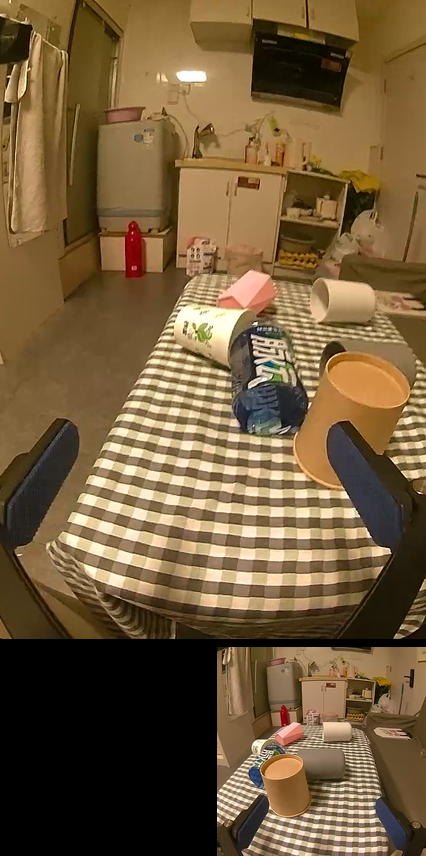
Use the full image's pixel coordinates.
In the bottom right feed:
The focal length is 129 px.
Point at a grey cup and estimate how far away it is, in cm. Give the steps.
Position in the image: (323, 763)
Edge pixels: (320, 747), (322, 779)
Span in the image = sqrt((322 - 320)^2 + (779 - 747)^2) = 32 px
Physical span ≈ 6.8 cm
Depth = focal length * physical span / span in the image = 129 * 6.8 / 32 = 27.4 cm
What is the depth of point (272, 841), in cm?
16.7
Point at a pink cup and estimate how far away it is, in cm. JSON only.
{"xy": [289, 734], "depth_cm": 42.4}
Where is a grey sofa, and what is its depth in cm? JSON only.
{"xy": [404, 768], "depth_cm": 64.1}
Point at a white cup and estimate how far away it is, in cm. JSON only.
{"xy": [337, 731], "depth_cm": 42.6}
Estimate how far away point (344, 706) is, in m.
1.926
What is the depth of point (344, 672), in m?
1.775
